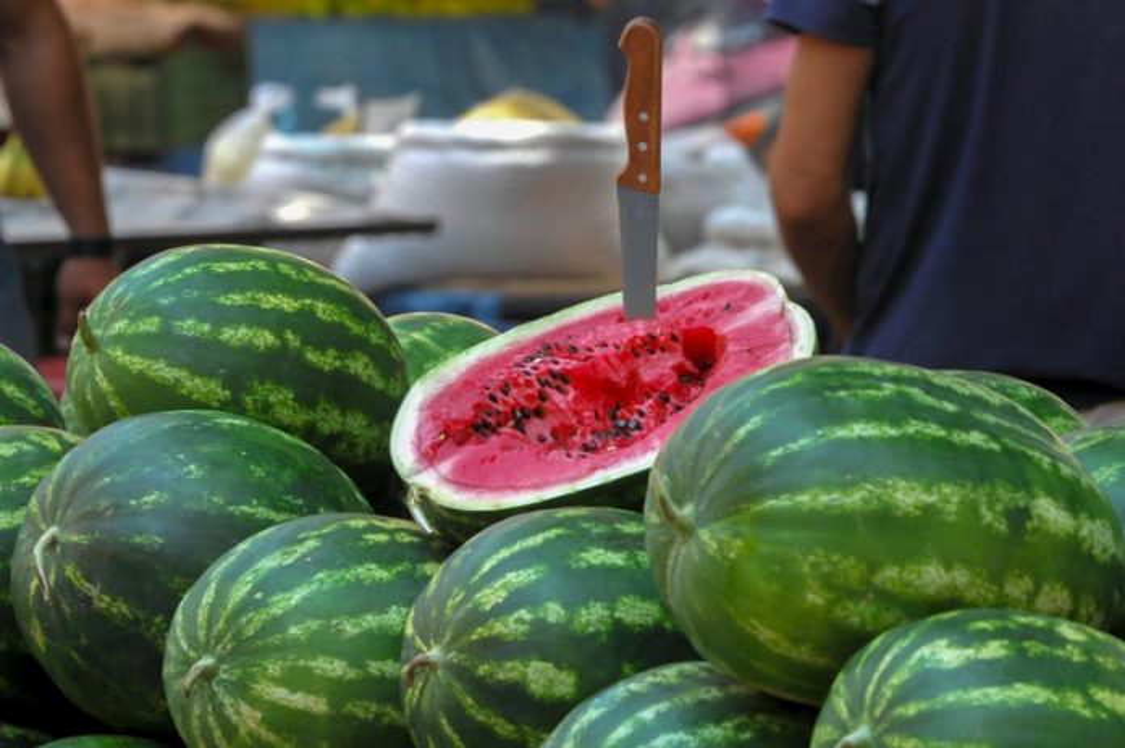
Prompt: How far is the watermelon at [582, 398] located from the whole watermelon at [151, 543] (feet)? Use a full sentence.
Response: In the real scene, the watermelon at [582, 398] and the whole watermelon at [151, 543] are separated by 1 foot, point to point.

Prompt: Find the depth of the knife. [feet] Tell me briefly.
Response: The knife appears at a camera distance of 7 feet.

